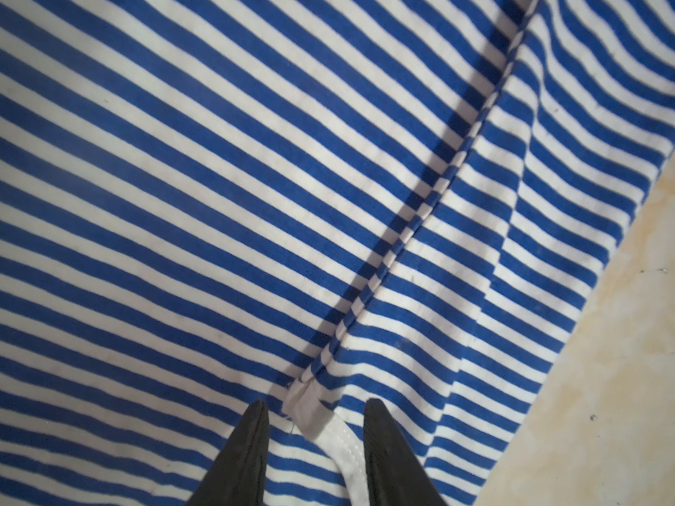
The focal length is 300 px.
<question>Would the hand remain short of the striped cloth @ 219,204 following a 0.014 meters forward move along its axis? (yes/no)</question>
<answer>yes</answer>
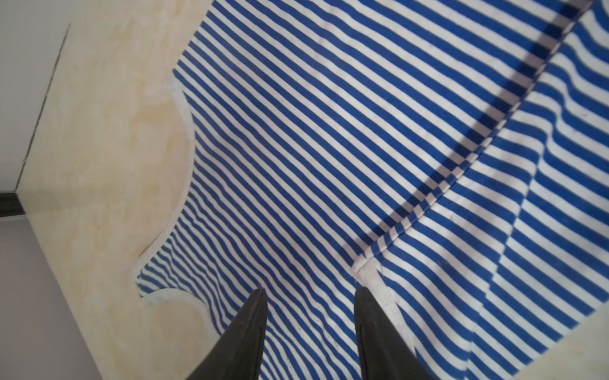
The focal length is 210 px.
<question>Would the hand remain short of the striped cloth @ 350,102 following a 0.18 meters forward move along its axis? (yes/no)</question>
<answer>no</answer>
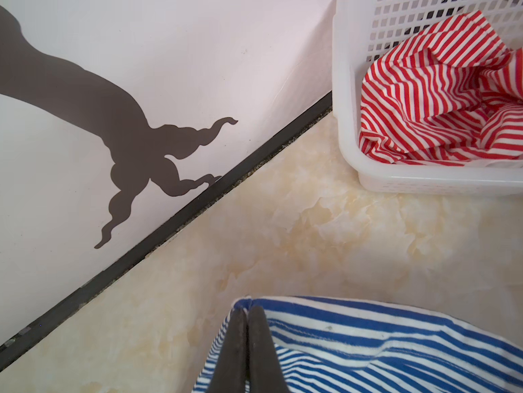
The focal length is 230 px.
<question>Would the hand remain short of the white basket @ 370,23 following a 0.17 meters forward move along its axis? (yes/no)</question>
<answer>yes</answer>
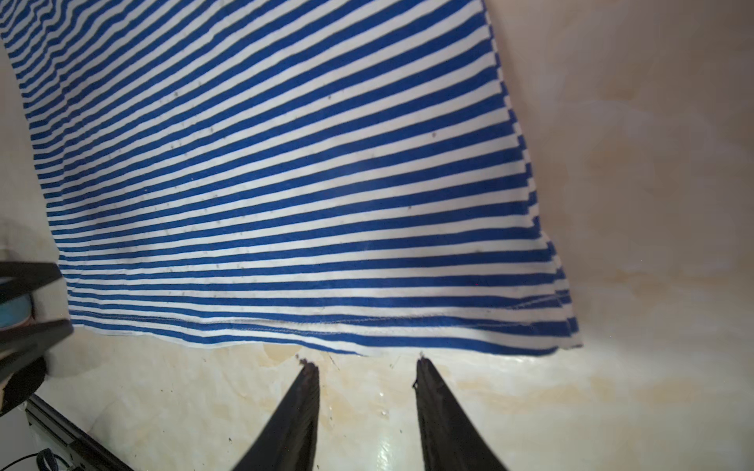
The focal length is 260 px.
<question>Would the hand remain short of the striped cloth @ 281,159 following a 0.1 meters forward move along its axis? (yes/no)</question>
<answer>no</answer>
